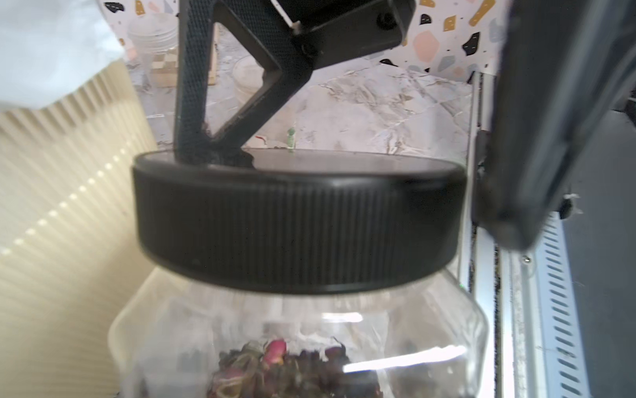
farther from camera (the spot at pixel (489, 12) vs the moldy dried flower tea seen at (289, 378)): spot at pixel (489, 12)
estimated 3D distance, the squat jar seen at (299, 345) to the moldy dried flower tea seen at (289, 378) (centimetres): 0.7
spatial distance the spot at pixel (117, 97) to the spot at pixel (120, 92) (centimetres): 0.3
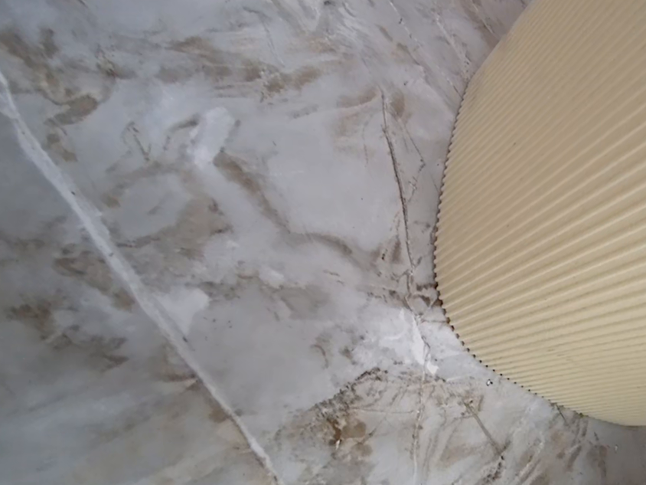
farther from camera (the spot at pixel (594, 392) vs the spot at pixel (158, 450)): spot at pixel (594, 392)
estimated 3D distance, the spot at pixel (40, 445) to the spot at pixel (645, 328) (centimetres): 21.6
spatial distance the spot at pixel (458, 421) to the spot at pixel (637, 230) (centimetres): 13.0
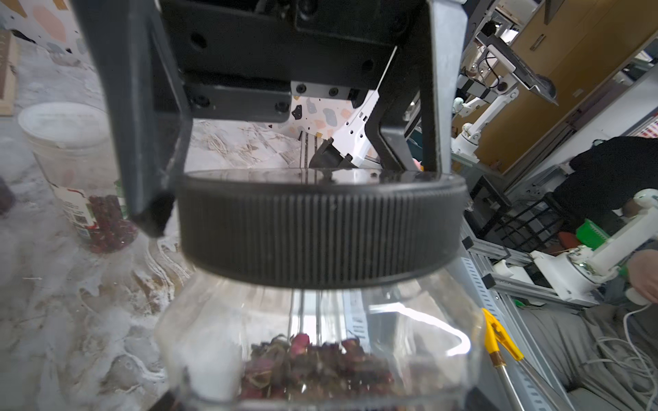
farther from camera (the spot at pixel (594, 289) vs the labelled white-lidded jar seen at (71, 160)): spot at pixel (594, 289)
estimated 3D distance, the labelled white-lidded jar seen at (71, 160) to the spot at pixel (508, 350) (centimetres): 74.3
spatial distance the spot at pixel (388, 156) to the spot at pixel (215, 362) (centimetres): 12.0
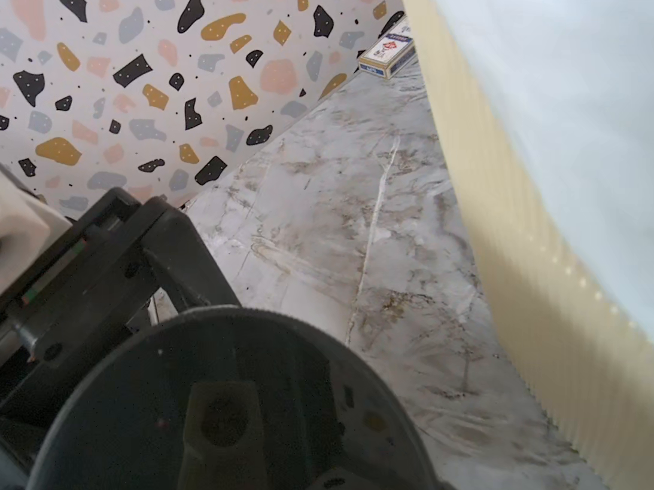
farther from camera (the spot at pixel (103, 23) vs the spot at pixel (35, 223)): spot at pixel (103, 23)
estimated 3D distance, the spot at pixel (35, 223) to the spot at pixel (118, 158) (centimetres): 59.7
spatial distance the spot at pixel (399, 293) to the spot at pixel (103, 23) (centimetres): 48.9
